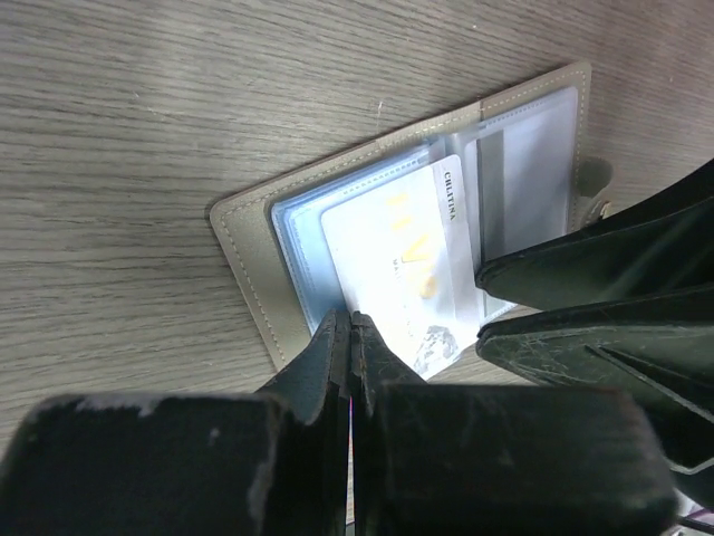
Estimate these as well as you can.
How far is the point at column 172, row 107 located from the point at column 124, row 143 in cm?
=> 1.5 centimeters.
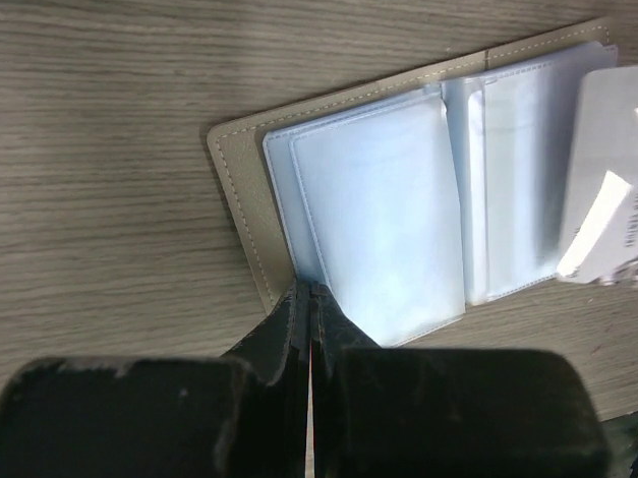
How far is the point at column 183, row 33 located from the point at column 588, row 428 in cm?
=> 12.4 centimeters.
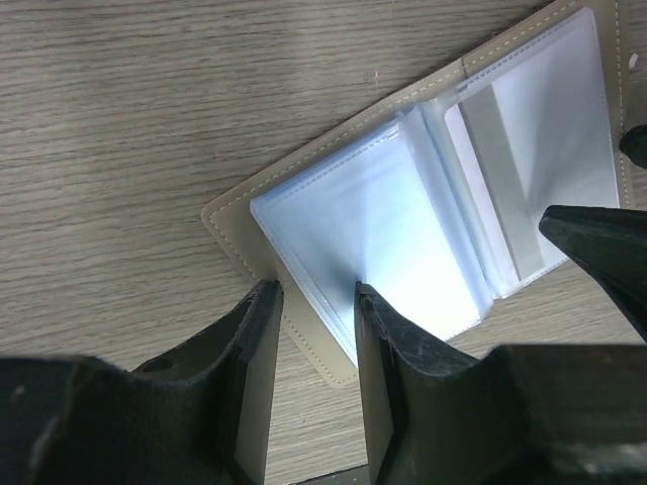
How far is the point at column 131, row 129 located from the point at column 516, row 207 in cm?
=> 14.1 centimeters.
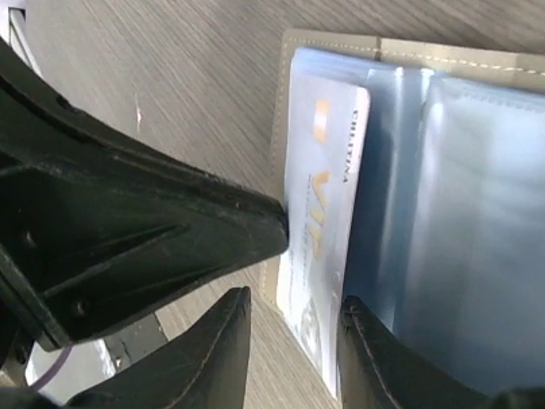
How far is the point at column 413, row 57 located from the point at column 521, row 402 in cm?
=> 12.1 centimeters.
